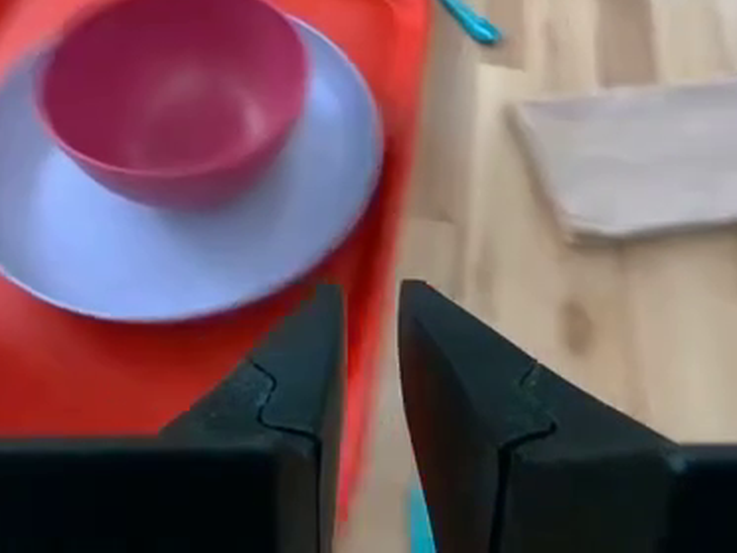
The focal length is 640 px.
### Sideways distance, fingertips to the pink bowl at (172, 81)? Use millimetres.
About 106 mm to the left.

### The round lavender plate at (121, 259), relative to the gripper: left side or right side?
Left for the round lavender plate at (121, 259).

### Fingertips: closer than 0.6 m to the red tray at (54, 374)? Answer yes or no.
Yes.

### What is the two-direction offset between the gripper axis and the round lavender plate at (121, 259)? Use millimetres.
The gripper should go 126 mm to the left and 102 mm down.

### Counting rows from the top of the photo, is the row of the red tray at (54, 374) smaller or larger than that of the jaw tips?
The row number is larger for the red tray at (54, 374).

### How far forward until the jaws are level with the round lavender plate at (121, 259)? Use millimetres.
241 mm ahead.

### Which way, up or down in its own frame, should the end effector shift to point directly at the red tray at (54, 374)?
To aim directly at the red tray at (54, 374), the end effector must shift, in its own frame, down.

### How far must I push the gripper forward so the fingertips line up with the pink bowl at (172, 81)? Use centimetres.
Roughly 31.7 cm.

